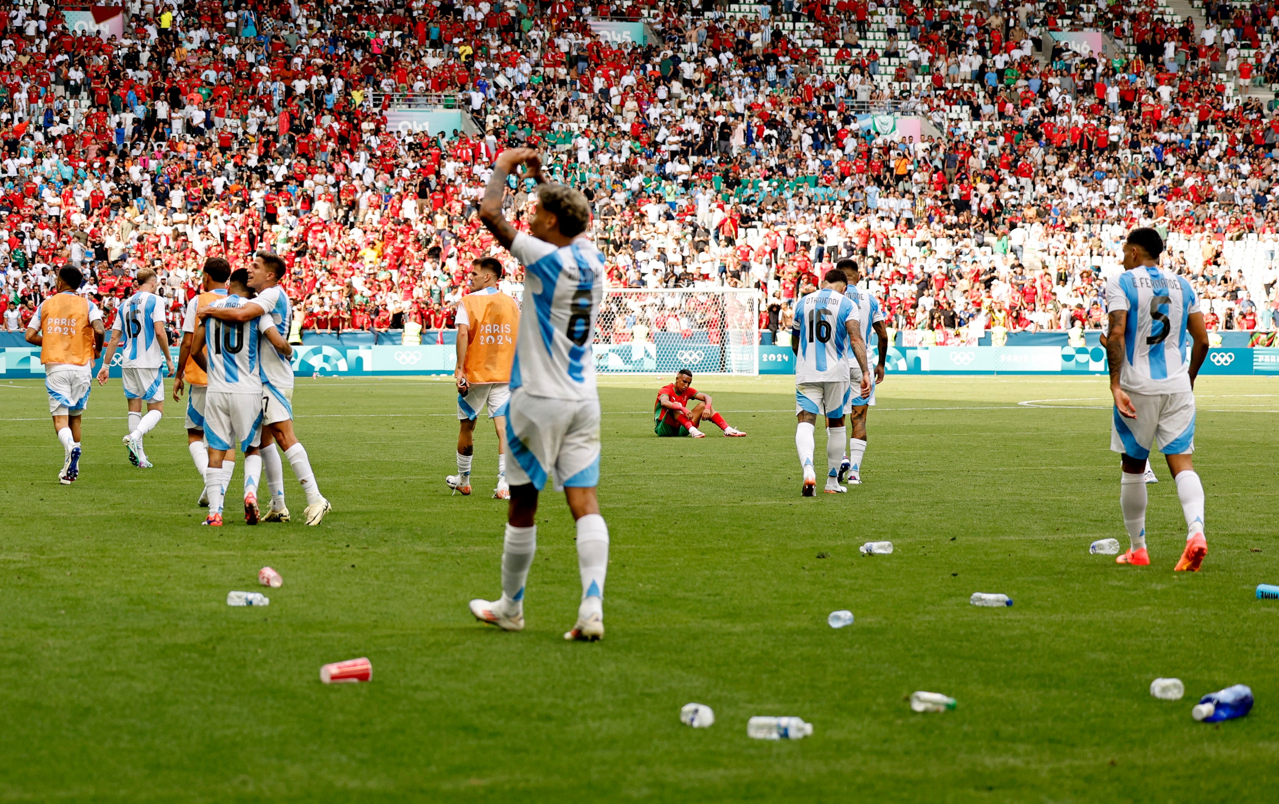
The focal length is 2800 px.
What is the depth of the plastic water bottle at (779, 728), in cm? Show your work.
Edges: (746, 728), (813, 728)
Physical size: about 21.6 cm
Size in the image = 813 - 746 = 67 px
Depth = focal length * physical size / size in the image = 2800 * 21.6 / 67 = 902.7 cm
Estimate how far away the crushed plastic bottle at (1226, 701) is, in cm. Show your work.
Edges: (1192, 716), (1253, 696)
Physical size: about 22.1 cm
Size in the image = sqrt((1253 - 1192)^2 + (716 - 696)^2) = 64 px
Depth = focal length * physical size / size in the image = 2800 * 22.1 / 64 = 966.9 cm
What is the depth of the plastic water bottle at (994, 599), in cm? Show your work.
Edges: (970, 598), (1013, 601)
Physical size: about 21.3 cm
Size in the image = sqrt((1013 - 970)^2 + (601 - 598)^2) = 43 px
Depth = focal length * physical size / size in the image = 2800 * 21.3 / 43 = 1387.0 cm
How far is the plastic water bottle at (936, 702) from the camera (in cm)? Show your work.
Edges: (910, 701), (956, 701)
Physical size: about 16.2 cm
Size in the image = 956 - 910 = 46 px
Depth = focal length * physical size / size in the image = 2800 * 16.2 / 46 = 986.1 cm
